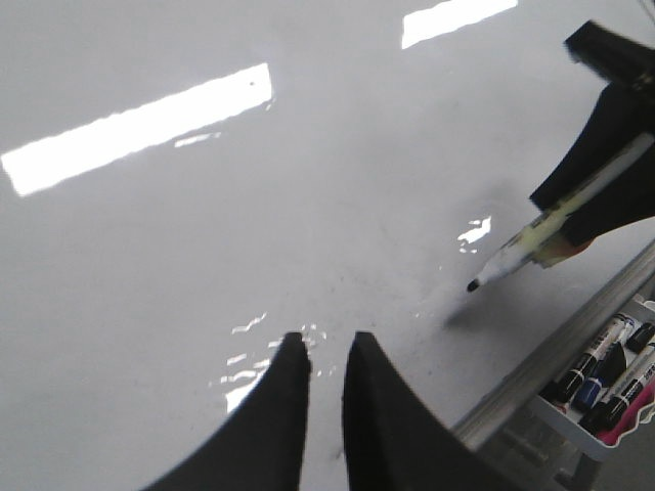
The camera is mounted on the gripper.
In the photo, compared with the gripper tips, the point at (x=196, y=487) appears lower.
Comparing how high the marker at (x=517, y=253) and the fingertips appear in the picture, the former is higher.
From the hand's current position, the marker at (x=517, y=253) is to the right.
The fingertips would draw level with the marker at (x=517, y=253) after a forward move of 5.9 in.
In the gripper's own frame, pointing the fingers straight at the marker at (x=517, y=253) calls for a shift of 4.1 in right and 1.4 in down.
